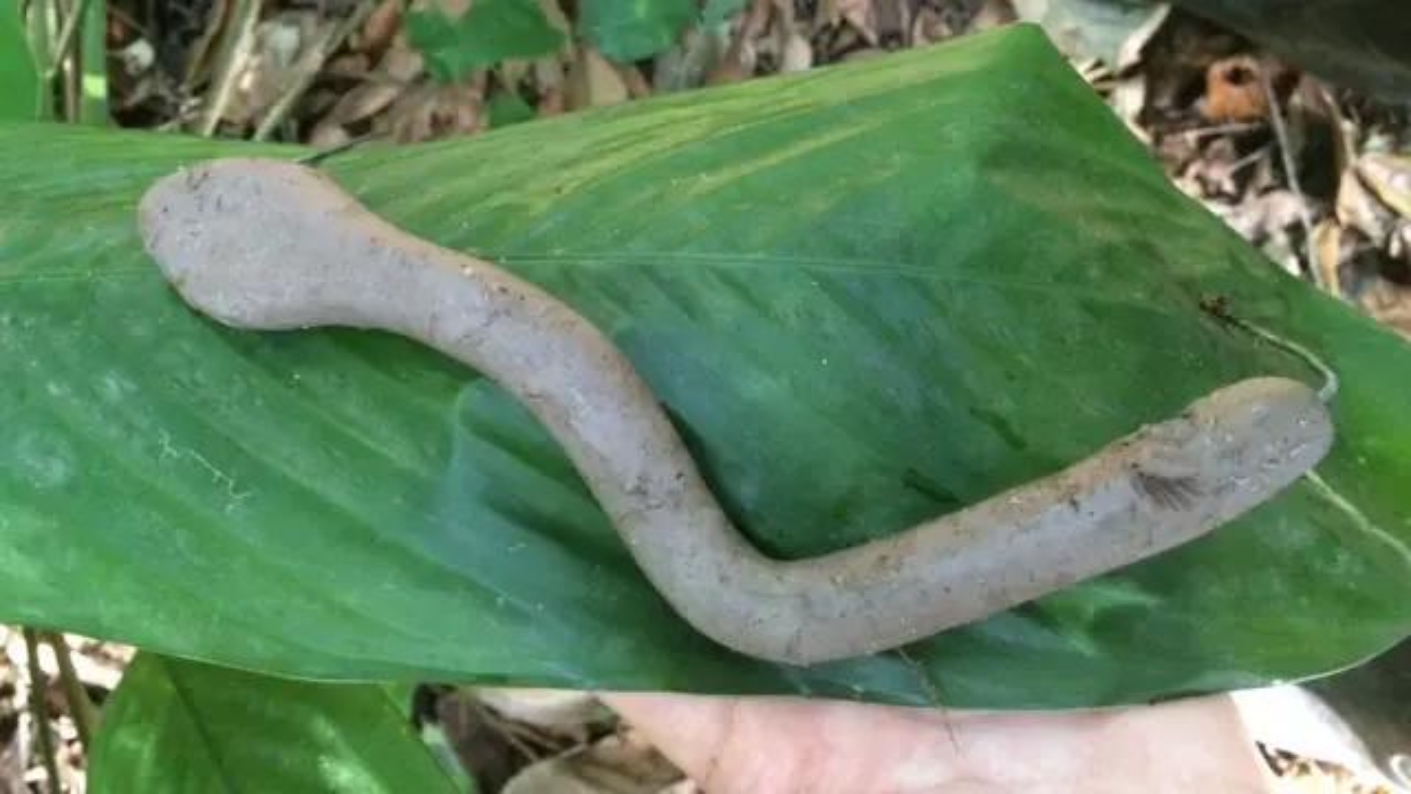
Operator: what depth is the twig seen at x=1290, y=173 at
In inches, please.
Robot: 25.5
